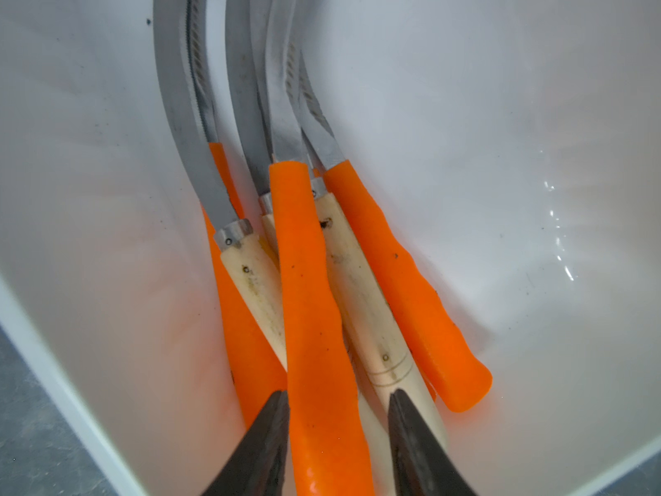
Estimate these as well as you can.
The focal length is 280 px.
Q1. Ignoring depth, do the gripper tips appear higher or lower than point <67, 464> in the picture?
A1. higher

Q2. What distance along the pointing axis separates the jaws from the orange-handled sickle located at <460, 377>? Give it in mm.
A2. approx. 46 mm

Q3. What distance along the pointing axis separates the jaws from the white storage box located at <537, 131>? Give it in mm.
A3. approx. 111 mm

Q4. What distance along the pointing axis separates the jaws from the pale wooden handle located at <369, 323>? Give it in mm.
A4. approx. 33 mm

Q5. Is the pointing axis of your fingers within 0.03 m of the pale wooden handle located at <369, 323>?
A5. yes

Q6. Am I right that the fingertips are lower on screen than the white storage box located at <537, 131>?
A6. yes

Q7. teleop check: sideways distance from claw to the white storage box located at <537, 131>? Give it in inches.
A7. right: 4.5 in

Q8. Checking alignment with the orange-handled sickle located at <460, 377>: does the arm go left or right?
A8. right

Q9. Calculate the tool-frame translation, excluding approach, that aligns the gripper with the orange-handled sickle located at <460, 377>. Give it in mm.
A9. right: 67 mm; down: 42 mm

